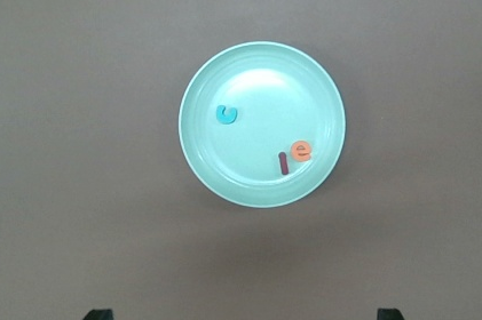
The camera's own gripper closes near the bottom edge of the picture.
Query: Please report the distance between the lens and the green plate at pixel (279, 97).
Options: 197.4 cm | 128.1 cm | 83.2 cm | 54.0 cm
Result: 54.0 cm
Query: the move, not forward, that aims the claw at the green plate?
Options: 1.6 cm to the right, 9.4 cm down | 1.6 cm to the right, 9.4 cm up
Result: 1.6 cm to the right, 9.4 cm up
